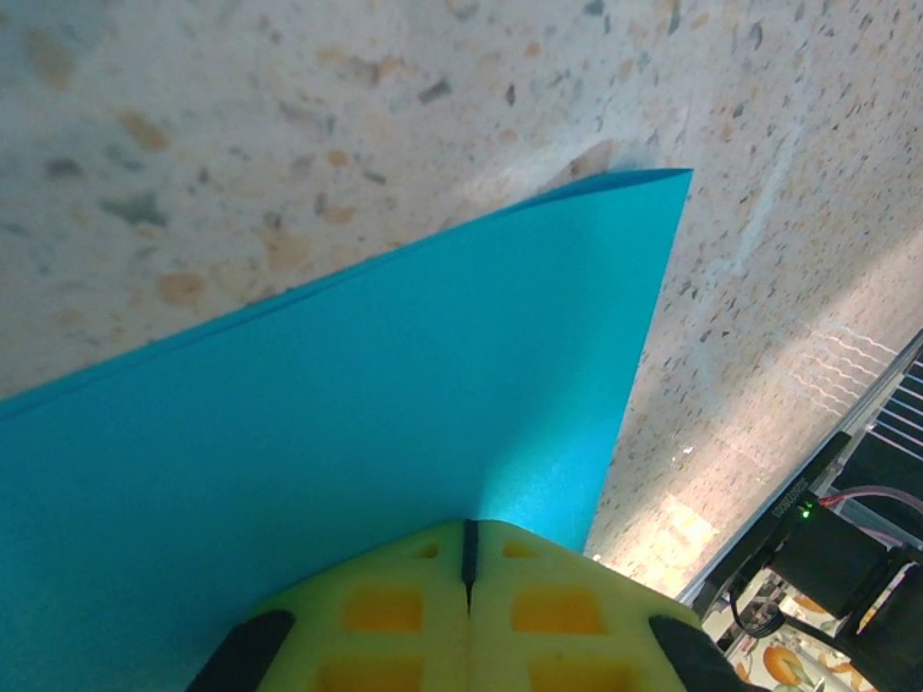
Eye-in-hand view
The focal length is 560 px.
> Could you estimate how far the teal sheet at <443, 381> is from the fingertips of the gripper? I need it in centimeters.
Approximately 4.0 centimeters
